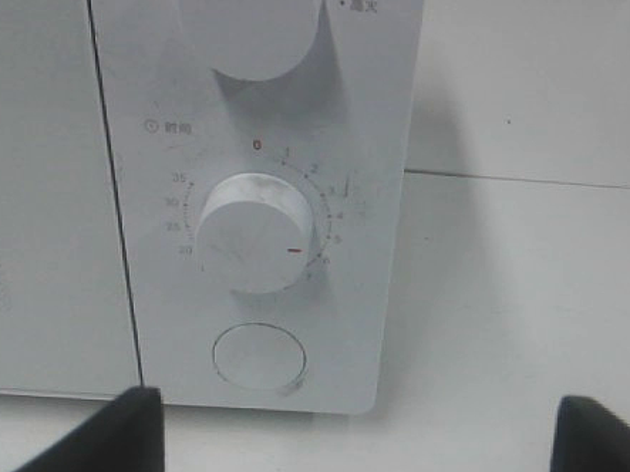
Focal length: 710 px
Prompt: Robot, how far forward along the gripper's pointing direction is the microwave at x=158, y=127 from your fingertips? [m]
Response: 0.120 meters or so.

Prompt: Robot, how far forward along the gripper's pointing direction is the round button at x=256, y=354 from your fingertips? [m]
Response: 0.141 meters or so.

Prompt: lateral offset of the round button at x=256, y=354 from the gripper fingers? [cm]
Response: Roughly 3.9 centimeters left.

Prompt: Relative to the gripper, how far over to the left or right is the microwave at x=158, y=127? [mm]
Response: 61 millimeters left or so.

